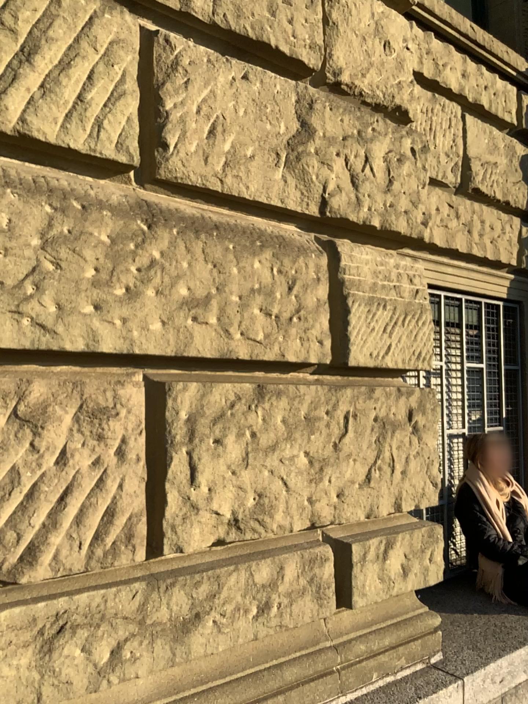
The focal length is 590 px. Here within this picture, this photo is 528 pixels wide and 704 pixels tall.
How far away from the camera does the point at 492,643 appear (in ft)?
7.36

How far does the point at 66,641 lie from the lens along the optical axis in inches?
51.8

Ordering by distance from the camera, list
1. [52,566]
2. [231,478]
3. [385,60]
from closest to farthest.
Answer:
[52,566], [231,478], [385,60]

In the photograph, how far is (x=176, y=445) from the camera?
1529 mm

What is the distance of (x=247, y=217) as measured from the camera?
1.81 metres

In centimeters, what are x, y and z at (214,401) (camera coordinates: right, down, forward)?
(-13, 16, 162)

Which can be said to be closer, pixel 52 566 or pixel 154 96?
pixel 52 566

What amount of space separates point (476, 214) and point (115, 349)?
2417mm

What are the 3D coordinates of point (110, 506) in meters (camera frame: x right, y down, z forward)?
(-0.36, 0.38, 1.40)

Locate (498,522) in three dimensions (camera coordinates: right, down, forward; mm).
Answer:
(1150, 872, 2881)

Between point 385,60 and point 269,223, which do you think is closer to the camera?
point 269,223

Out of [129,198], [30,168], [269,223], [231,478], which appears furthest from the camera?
[269,223]

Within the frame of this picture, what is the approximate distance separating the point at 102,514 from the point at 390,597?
1.15 m

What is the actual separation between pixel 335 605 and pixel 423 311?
110 centimetres

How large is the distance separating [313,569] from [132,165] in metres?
1.29

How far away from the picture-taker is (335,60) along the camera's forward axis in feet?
6.87

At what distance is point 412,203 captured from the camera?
236 centimetres

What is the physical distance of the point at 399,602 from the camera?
2090mm

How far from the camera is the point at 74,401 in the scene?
136cm

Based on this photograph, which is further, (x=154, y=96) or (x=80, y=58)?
(x=154, y=96)

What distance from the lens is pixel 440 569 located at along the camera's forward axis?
219 centimetres

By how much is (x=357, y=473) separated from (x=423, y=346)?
57 centimetres

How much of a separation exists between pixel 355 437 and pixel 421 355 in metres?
0.47
